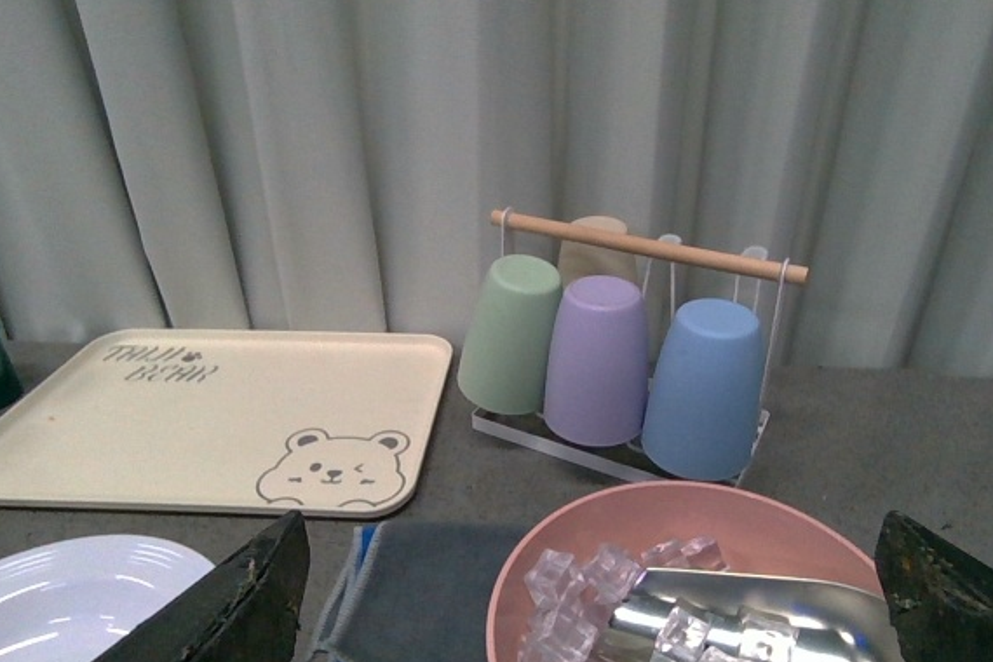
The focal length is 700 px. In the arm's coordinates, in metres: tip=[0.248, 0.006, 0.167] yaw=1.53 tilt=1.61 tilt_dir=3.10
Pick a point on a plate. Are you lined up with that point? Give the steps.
Plate: at (68, 629)
Going straight down, the gripper lands: below the image
Error right in the image ~ -0.291 m
Error up in the image ~ 0.217 m
Image right, in the arm's axes = (cos(yaw), sin(yaw)) = (cos(1.53), sin(1.53)) = (0.041, 0.999)
Image up, in the arm's axes = (-sin(yaw), cos(yaw)) = (-0.999, 0.041)
Move = error right * image right + error up * image up = -0.291 * (0.041, 0.999) + 0.217 * (-0.999, 0.041) = (-0.229, -0.282) m
Target = tip + move = (0.248, 0.006) + (-0.229, -0.282) = (0.019, -0.276) m
Length of the move = sqrt((-0.229)**2 + (-0.282)**2) = 0.363 m
Lined up (within 0.02 m)? 0.363 >= 0.02, so no
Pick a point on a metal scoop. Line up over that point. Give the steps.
Metal scoop: at (833, 619)
Going straight down, the gripper lands: below the image
Error right in the image ~ 0.127 m
Error up in the image ~ 0.146 m
Image right, in the arm's axes = (cos(yaw), sin(yaw)) = (cos(1.53), sin(1.53)) = (0.041, 0.999)
Image up, in the arm's axes = (-sin(yaw), cos(yaw)) = (-0.999, 0.041)
Move = error right * image right + error up * image up = 0.127 * (0.041, 0.999) + 0.146 * (-0.999, 0.041) = (-0.141, 0.133) m
Target = tip + move = (0.248, 0.006) + (-0.141, 0.133) = (0.107, 0.139) m
Length of the move = sqrt((-0.141)**2 + 0.133**2) = 0.194 m
Lined up to begin with (within 0.02 m)? 0.194 >= 0.02, so no
